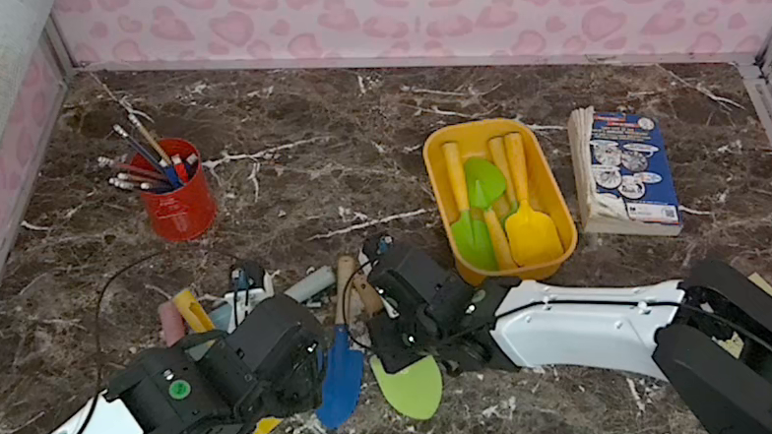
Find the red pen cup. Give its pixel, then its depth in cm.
(182, 211), 96.4 cm
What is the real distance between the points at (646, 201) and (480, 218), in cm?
23.5
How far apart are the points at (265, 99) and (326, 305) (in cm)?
37.9
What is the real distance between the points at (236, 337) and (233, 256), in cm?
42.0
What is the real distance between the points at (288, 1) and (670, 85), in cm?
63.6
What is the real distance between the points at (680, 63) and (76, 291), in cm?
99.3
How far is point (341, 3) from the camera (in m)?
1.193
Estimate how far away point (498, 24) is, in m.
1.223
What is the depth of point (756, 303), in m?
0.518
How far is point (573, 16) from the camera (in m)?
1.212
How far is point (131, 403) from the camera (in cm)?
52.9
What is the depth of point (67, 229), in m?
1.036
